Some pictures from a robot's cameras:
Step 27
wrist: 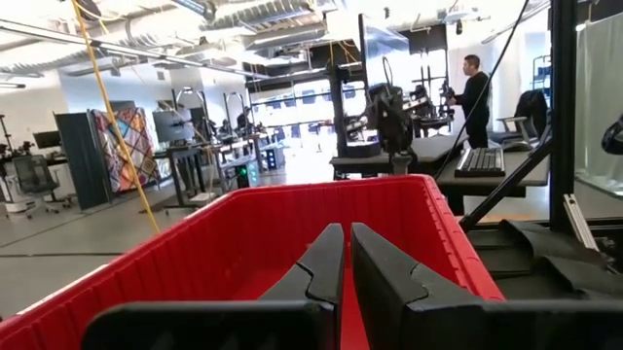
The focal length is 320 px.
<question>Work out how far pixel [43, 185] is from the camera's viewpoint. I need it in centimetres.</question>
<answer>496.8</answer>
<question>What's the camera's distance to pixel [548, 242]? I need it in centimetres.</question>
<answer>57.3</answer>
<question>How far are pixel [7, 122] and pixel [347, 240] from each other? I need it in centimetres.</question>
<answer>652.9</answer>
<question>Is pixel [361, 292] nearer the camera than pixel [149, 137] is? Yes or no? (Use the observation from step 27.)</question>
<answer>Yes</answer>
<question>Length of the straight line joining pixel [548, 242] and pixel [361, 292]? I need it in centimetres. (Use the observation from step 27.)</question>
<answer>64.9</answer>
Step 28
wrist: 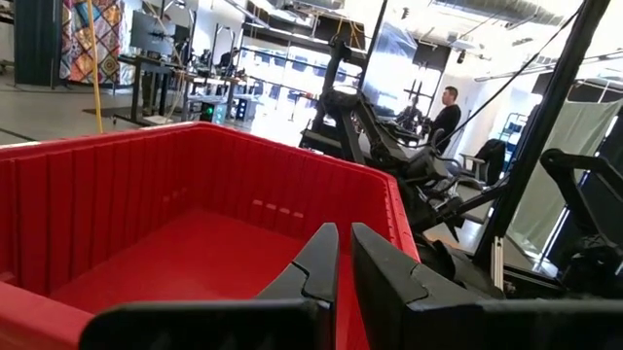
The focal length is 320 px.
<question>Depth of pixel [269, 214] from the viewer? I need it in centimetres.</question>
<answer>67.4</answer>
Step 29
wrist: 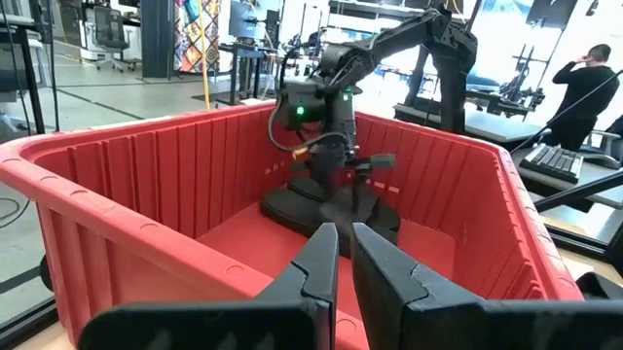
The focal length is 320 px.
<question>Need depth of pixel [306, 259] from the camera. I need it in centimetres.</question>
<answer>7.7</answer>
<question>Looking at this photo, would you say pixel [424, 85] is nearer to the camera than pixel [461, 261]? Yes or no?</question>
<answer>No</answer>
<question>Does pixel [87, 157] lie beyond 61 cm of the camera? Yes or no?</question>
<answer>No</answer>
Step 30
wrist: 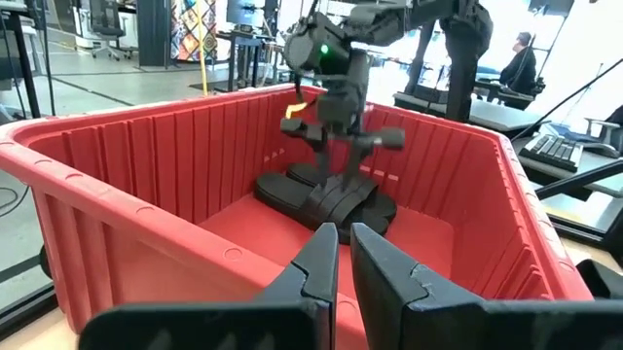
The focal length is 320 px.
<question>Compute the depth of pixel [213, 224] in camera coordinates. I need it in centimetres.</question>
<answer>48.7</answer>
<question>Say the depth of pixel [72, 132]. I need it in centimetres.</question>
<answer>27.7</answer>
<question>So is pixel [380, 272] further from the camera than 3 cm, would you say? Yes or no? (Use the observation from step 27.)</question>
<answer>Yes</answer>
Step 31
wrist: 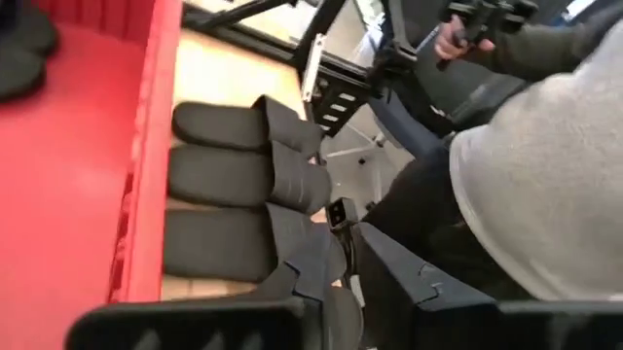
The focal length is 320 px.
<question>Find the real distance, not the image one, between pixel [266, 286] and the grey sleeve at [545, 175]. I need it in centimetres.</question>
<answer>56.5</answer>
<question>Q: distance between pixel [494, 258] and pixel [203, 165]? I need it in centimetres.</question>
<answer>53.7</answer>
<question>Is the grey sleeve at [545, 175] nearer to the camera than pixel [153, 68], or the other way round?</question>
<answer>pixel [153, 68]</answer>
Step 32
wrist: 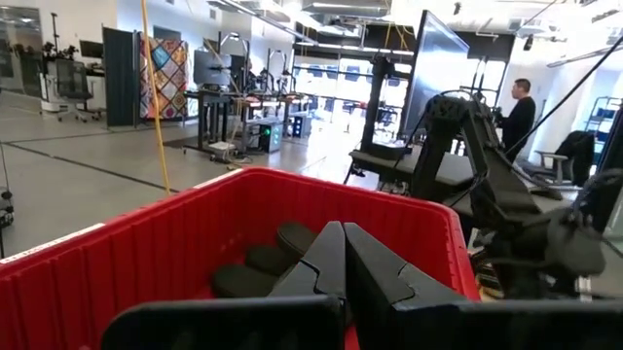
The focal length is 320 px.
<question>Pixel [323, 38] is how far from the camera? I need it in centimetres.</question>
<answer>528.6</answer>
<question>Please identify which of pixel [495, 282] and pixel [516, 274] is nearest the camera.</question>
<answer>pixel [516, 274]</answer>
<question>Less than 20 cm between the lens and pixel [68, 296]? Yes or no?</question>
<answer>No</answer>
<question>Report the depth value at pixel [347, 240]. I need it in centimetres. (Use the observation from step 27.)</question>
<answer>66.5</answer>
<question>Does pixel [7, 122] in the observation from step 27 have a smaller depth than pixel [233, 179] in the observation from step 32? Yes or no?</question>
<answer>No</answer>
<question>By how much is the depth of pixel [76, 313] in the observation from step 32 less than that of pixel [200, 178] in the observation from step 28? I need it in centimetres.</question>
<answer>35.6</answer>
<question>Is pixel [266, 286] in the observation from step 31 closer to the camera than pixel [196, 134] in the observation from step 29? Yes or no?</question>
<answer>Yes</answer>
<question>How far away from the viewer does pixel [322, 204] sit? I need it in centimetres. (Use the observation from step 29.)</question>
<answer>58.6</answer>
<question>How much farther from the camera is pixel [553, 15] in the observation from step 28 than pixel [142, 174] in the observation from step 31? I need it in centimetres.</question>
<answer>318.6</answer>
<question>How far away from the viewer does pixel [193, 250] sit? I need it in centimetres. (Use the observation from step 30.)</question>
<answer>16.1</answer>
